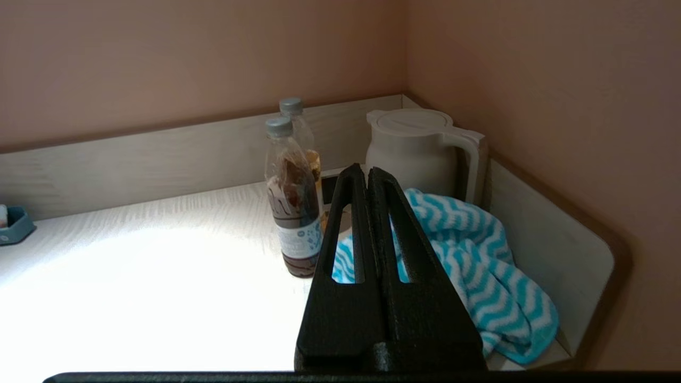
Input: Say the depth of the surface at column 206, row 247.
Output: The camera is 59.4 centimeters from the surface at column 206, row 247.
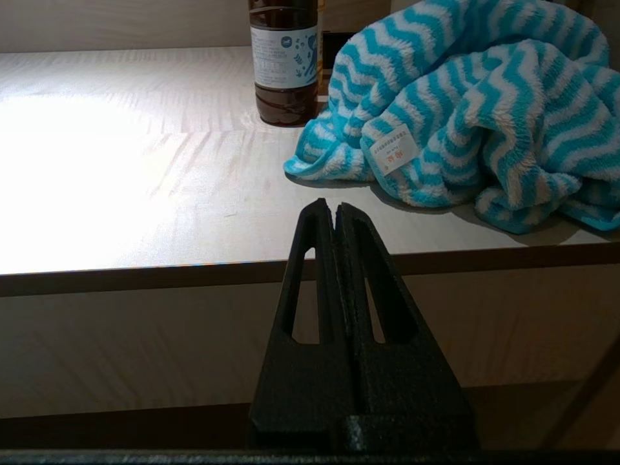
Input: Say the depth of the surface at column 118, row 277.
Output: The camera is 26.8 centimeters from the surface at column 118, row 277.
